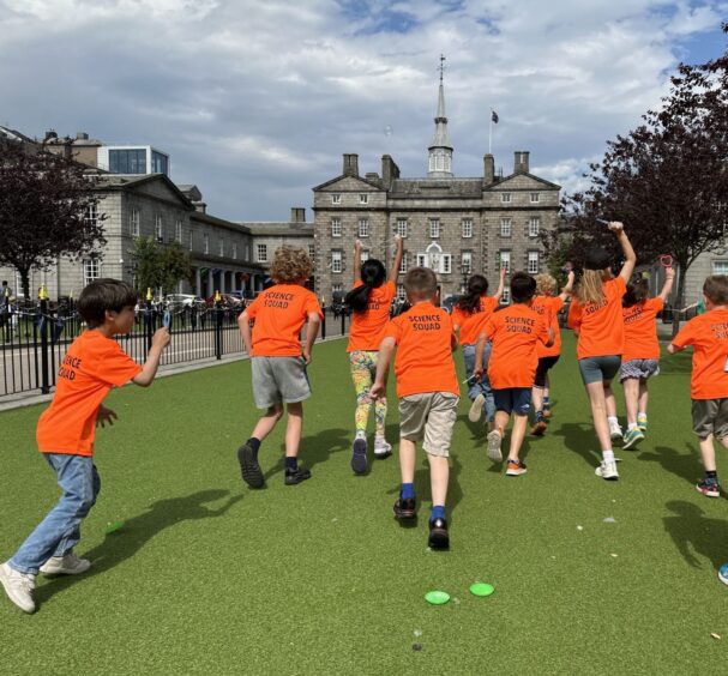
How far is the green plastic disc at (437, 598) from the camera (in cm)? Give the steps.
Edges: (424, 597), (450, 597)
Actual size ≈ 12.8 cm
Apparent size = 450 - 424 = 26 px
Focal length ≈ 620 px
Depth = focal length · actual size / apparent size = 620 · 12.8 / 26 = 305.2 cm
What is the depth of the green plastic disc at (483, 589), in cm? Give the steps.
Edges: (469, 588), (494, 590)
Actual size ≈ 12.6 cm
Apparent size = √((494 - 469)² + (590 - 588)²) = 25 px
Depth = focal length · actual size / apparent size = 620 · 12.6 / 25 = 312.5 cm
